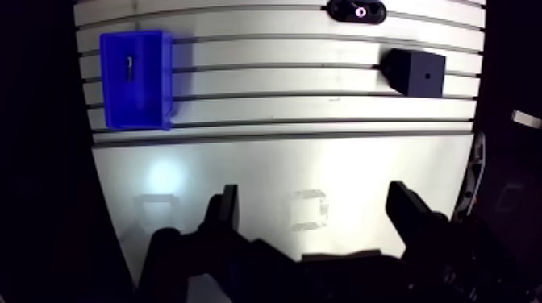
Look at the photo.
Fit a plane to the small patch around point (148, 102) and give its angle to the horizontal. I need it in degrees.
4
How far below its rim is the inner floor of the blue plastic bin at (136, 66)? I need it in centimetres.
7.6
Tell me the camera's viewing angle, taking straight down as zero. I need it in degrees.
22
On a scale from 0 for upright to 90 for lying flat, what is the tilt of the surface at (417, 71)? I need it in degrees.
88
